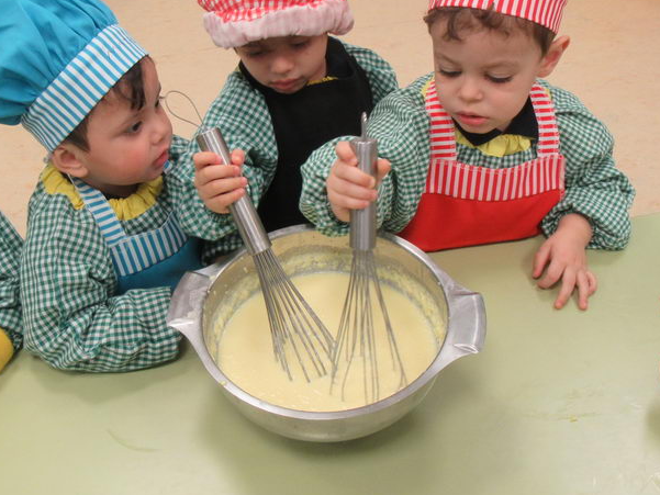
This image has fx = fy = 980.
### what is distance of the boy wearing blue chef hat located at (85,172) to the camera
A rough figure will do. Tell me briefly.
113 centimetres.

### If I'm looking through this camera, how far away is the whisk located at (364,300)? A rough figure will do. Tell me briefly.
That's 103 centimetres.

